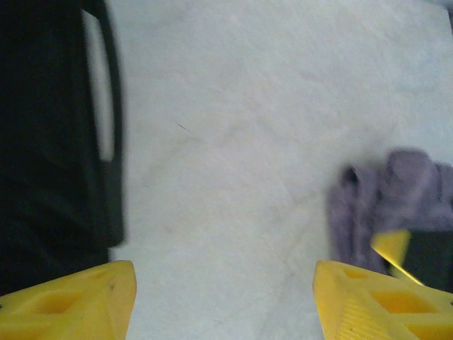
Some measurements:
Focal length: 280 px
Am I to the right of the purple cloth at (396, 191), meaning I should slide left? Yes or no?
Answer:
no
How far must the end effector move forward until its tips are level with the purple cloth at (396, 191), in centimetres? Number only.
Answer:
23.0
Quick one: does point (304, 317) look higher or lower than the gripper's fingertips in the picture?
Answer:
lower
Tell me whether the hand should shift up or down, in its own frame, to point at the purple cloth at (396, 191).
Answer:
down
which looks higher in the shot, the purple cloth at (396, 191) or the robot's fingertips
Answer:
the purple cloth at (396, 191)
